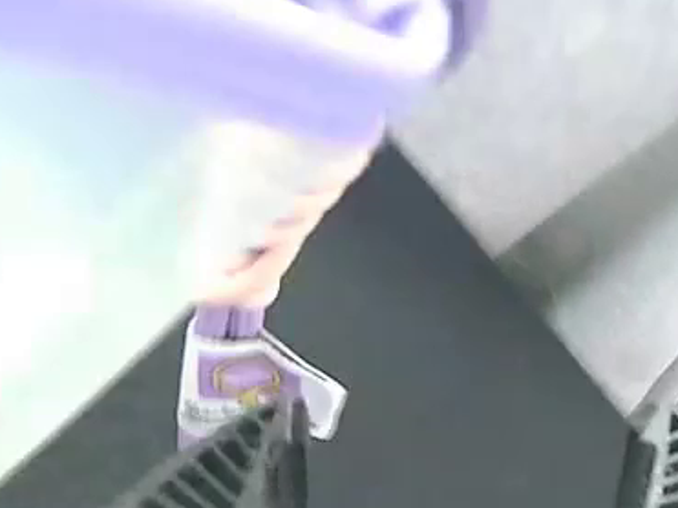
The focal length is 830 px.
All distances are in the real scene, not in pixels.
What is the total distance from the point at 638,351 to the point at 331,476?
30.6 centimetres

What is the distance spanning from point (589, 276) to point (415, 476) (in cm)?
23.2

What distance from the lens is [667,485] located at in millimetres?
114

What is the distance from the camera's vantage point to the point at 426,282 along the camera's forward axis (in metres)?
0.516

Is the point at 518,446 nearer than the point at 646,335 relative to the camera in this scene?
Yes

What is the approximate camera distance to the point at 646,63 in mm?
507

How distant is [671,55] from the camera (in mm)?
499

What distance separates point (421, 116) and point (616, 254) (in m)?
0.169

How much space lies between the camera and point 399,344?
48.1 cm

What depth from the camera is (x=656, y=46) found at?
49.9 centimetres

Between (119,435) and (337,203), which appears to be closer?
(119,435)

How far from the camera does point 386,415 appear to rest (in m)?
0.451

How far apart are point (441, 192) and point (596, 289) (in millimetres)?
133

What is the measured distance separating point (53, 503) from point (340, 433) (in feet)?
0.472

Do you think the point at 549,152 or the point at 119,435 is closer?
the point at 119,435

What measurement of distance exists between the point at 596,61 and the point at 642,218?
4.41 inches

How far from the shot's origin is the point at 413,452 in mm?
444

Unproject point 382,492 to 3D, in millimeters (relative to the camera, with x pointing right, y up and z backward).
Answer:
(23, -124, -425)

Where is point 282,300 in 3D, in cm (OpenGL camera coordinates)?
(-3.2, -2.7, -47.2)

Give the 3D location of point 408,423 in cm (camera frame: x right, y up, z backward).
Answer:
(3.8, -9.3, -45.3)

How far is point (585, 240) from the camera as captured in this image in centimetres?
58.3
